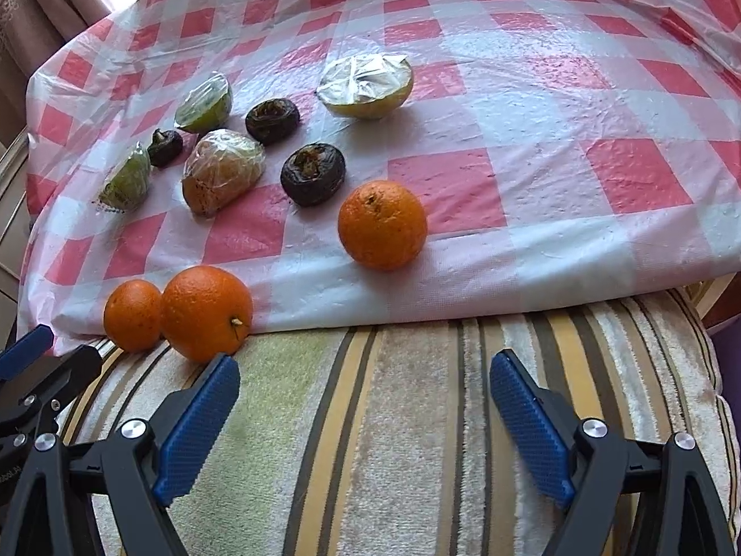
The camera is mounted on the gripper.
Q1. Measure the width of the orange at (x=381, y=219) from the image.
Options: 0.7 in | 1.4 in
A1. 1.4 in

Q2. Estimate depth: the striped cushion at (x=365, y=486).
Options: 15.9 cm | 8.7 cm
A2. 8.7 cm

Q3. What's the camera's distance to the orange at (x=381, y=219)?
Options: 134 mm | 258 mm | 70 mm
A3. 134 mm

